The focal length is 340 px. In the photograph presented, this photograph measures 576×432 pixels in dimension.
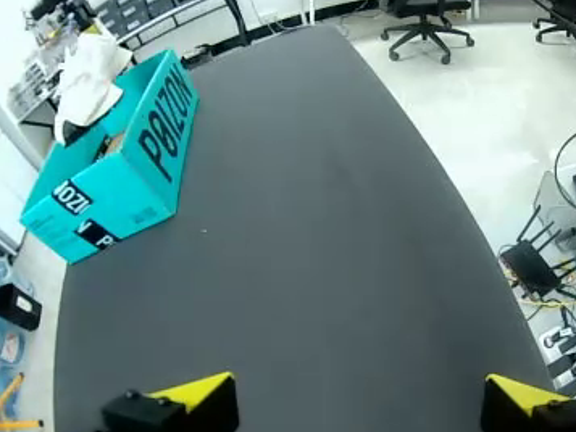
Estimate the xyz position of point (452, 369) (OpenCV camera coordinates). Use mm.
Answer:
(158, 150, 280)

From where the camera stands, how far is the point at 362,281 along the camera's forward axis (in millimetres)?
372

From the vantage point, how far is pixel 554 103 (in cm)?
146.2

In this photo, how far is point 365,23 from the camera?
8.767 feet

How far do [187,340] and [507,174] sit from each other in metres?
1.43

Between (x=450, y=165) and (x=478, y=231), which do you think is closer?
(x=478, y=231)

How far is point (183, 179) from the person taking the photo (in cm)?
60.1

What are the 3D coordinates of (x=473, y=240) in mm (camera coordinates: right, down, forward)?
(216, 25, 356)

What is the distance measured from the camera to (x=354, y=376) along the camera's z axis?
310 mm

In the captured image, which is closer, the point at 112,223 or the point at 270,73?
the point at 112,223

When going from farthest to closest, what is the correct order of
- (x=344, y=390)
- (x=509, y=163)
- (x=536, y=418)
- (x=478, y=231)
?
(x=509, y=163), (x=478, y=231), (x=344, y=390), (x=536, y=418)

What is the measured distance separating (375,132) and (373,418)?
411 mm

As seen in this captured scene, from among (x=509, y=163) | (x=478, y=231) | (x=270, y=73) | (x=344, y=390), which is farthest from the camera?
(x=509, y=163)

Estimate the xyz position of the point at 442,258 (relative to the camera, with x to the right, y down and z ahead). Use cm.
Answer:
(17.5, 4.6, 35.6)

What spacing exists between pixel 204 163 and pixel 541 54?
257.6 centimetres

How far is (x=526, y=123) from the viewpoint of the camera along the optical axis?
4.666 feet

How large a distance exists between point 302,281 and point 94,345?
35.5 centimetres

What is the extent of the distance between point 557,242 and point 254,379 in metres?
1.06

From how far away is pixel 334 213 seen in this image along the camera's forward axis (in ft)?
1.45

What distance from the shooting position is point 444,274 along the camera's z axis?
34.3 cm

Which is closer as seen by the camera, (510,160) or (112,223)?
(112,223)

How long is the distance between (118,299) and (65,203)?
0.587ft

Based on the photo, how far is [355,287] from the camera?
1.214ft
